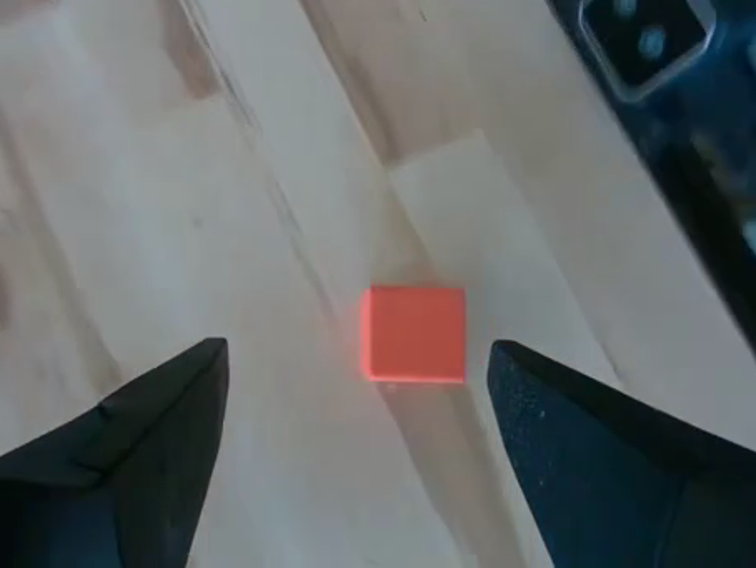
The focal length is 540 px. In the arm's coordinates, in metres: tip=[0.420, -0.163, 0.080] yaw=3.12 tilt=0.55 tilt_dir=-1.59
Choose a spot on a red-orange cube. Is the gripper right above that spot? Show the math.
Red-orange cube: pixel (417, 333)
Going straight down, the gripper lands at: (350, 375)
Gap right in the picture ≈ 0.019 m
Gap up in the picture ≈ 0.012 m
Picture right, in the arm's axes = (cos(yaw), sin(yaw)) = (cos(3.12), sin(3.12)) = (-1.000, 0.022)
Picture up, in the arm's axes = (-sin(yaw), cos(yaw)) = (-0.022, -1.000)
Move = gap right × picture right + gap up × picture up = 0.019 × (-1.000, 0.022) + 0.012 × (-0.022, -1.000) = (-0.019, -0.012) m
New position = tip + move = (0.420, -0.163) + (-0.019, -0.012) = (0.401, -0.175) m
Length of the move = √((-0.019)² + (-0.012)²) = 0.022 m
Lined up (within 0.02 m)? 0.022 ≥ 0.02, so no
